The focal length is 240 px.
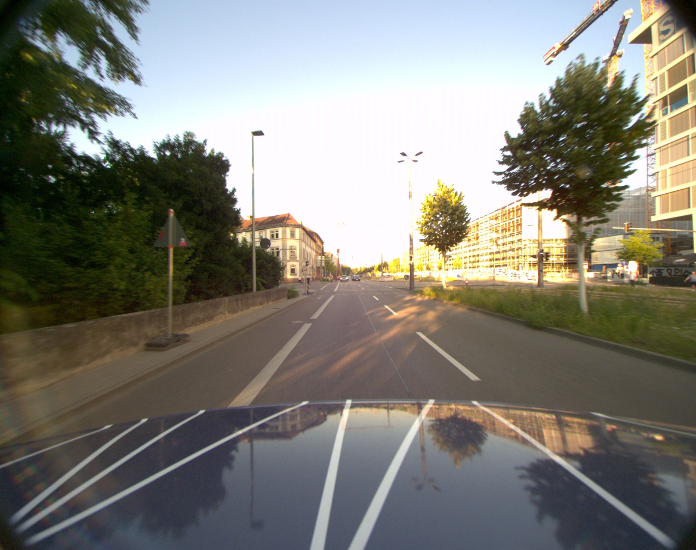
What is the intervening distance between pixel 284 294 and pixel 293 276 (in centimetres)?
3677

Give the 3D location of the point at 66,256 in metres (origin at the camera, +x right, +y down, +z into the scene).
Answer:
(-6.18, -0.46, 5.35)

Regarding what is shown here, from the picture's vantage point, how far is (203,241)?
9.16 meters

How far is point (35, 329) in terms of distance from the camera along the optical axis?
210 inches

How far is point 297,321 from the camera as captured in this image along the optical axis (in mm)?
9341

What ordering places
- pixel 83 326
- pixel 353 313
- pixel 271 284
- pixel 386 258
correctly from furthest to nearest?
pixel 386 258 > pixel 271 284 > pixel 353 313 > pixel 83 326

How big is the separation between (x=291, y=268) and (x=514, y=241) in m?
59.4

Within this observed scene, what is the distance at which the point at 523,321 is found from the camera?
23.3ft

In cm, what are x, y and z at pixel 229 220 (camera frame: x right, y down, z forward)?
(-511, -242, 1041)

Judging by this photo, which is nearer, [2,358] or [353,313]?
[2,358]

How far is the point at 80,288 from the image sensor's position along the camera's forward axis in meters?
5.05

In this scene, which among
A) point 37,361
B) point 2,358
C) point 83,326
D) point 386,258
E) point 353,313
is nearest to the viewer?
point 2,358

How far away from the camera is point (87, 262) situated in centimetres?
557

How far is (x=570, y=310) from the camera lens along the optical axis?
634cm

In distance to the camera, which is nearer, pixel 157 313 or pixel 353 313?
pixel 157 313

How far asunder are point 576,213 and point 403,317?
19.5 ft

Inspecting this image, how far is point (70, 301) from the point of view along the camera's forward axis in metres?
5.22

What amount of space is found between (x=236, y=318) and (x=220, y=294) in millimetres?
2166

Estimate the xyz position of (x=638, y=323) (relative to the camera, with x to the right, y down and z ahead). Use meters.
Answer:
(6.45, 1.02, 5.44)

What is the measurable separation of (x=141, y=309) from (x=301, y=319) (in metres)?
5.07

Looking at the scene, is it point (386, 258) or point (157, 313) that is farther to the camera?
point (386, 258)

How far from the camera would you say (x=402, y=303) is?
45.0 ft

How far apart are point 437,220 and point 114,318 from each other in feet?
57.5
